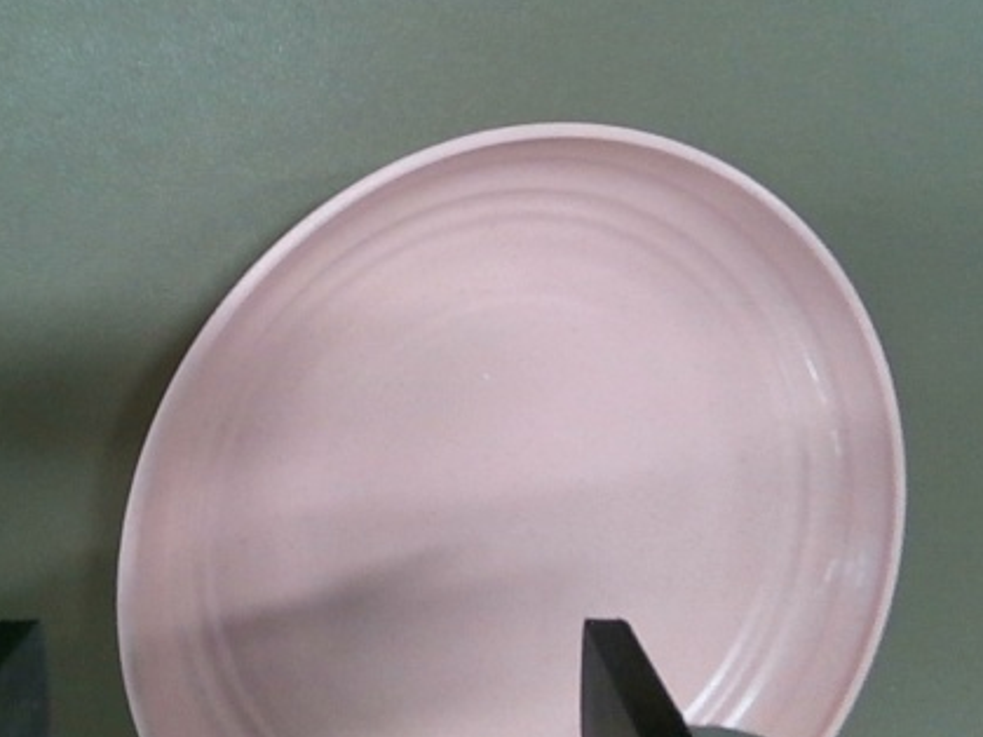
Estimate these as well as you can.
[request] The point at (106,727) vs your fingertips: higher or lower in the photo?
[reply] lower
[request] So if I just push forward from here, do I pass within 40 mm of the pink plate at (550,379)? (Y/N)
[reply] N
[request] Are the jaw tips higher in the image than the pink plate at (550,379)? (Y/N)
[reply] N
